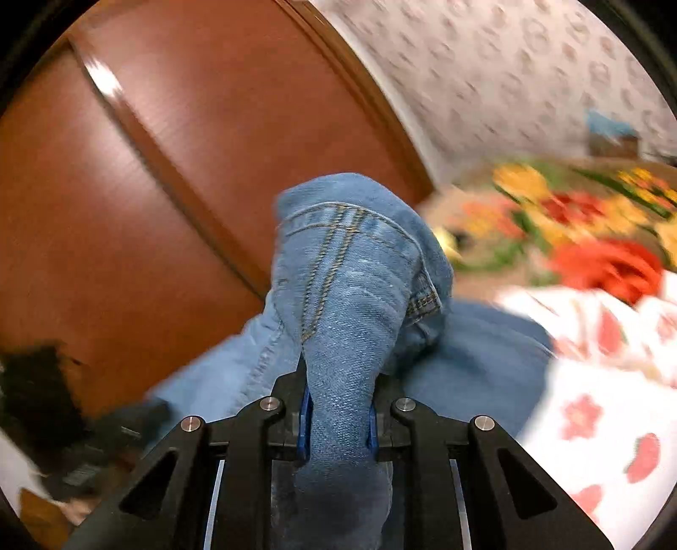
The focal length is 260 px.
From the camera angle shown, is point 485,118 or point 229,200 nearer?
point 229,200

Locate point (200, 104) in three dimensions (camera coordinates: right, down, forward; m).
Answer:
(-0.363, -0.492, 0.563)

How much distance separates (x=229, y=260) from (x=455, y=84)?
1.994 metres

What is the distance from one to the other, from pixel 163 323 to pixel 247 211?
36.8 cm

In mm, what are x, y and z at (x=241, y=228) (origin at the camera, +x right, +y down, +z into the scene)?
(-238, -144, 675)

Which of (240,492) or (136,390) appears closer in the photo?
(240,492)

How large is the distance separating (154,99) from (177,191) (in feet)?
0.966

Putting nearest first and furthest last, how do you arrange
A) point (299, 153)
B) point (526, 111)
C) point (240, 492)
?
point (240, 492) → point (299, 153) → point (526, 111)

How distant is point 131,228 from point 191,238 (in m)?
0.166

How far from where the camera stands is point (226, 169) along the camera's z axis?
0.633 m

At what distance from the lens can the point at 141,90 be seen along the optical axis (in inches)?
17.92

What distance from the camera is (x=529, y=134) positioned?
4.493 ft

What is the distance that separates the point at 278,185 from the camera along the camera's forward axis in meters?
0.718

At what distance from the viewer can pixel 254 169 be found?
0.675 m

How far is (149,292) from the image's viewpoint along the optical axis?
1.856ft

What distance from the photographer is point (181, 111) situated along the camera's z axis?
537 mm

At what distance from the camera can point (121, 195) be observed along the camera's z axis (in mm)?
497
